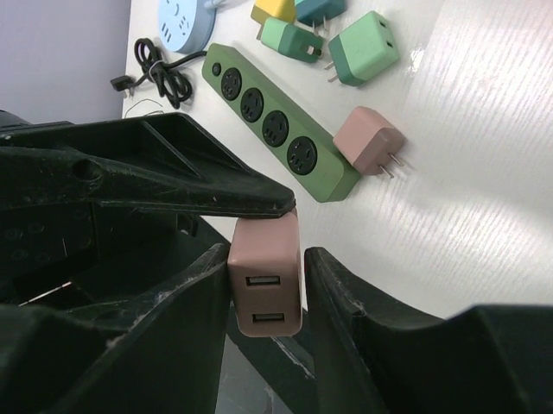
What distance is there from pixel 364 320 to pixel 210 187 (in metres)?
0.091

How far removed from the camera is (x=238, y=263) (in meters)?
0.122

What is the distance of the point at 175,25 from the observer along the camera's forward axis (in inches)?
18.06

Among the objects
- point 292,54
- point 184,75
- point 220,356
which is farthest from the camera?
point 184,75

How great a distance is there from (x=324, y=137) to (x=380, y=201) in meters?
0.078

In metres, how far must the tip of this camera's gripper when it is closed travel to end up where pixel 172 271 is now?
0.055

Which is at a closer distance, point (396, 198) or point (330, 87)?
point (396, 198)

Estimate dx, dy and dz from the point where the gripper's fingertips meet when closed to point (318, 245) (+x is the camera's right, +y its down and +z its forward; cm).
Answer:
(4.8, 2.4, 20.5)

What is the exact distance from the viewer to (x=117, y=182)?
12.7 cm

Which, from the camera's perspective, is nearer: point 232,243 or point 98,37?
point 232,243

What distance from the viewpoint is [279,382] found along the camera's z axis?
41.5cm

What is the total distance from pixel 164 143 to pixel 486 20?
0.753 feet

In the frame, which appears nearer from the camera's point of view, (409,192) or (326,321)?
(326,321)

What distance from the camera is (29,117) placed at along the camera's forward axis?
642 mm

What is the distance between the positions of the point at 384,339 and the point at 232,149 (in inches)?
16.26

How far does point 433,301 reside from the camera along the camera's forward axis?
0.895ft

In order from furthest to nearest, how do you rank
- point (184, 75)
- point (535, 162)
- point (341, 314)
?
point (184, 75)
point (535, 162)
point (341, 314)

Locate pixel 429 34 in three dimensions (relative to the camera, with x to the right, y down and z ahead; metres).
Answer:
(0.118, -0.129, 0.255)

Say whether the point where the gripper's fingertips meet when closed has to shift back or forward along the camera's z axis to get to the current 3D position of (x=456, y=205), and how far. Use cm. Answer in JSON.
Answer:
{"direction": "forward", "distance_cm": 10.4}

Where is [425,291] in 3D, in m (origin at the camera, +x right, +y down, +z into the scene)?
(0.124, 0.071, 0.277)

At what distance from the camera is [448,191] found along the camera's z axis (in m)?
0.257

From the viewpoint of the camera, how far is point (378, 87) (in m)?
0.289

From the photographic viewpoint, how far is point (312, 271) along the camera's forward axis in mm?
119

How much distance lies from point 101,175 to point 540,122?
252mm

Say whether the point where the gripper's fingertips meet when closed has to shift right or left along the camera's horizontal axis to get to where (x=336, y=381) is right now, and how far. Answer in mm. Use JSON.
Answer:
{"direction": "right", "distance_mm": 17}

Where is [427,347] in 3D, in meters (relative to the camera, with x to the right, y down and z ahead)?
(0.018, 0.017, 0.040)

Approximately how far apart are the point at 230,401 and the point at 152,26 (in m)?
0.615
